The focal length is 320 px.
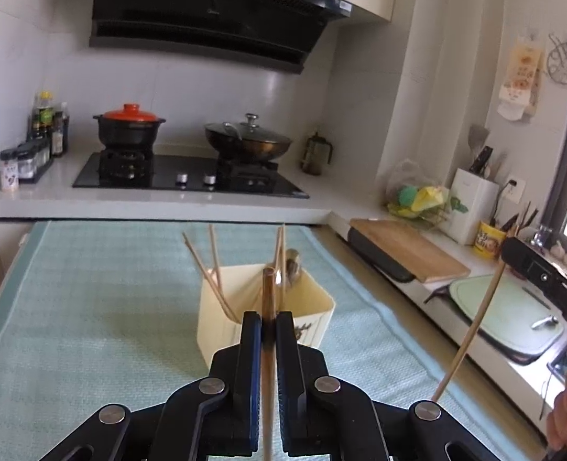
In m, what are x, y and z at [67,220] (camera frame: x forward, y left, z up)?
(0.698, 0.552, 0.029)

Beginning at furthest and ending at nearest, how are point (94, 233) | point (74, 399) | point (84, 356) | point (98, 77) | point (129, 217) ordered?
point (98, 77) → point (129, 217) → point (94, 233) → point (84, 356) → point (74, 399)

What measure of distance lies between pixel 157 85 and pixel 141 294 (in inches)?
37.97

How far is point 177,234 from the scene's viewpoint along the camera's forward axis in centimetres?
77.2

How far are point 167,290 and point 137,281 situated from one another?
6.4cm

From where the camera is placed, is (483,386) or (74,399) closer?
(74,399)

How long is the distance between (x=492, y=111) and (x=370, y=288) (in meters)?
0.882

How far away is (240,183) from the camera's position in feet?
3.497

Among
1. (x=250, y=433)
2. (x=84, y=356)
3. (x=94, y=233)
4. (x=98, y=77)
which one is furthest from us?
(x=98, y=77)

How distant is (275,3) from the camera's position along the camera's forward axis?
97.5 centimetres

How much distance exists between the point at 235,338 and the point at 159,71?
1.170m

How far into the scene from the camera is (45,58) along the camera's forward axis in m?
0.872

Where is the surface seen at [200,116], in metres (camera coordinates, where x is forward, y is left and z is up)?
(1.282, 0.344, 0.483)

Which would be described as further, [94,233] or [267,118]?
[267,118]

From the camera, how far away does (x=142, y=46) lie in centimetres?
98.4

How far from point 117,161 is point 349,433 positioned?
105.0cm

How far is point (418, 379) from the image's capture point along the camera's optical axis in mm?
488

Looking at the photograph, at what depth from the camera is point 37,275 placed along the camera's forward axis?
492 millimetres

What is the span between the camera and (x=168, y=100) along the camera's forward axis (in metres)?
1.197

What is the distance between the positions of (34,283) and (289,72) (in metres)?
1.293

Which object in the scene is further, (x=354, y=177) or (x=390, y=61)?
(x=354, y=177)

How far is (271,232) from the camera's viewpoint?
903mm

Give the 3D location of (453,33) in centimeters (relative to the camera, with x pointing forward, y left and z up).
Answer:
(95.5, -66.4, 75.6)
